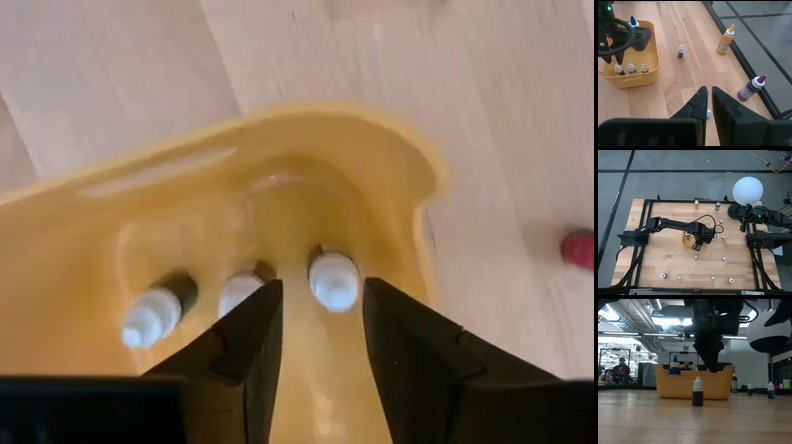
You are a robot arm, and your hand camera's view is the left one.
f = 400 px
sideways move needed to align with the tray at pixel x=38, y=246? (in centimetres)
I'd say 9.4cm to the left.
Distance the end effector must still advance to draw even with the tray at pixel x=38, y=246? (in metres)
Approximately 0.026m.
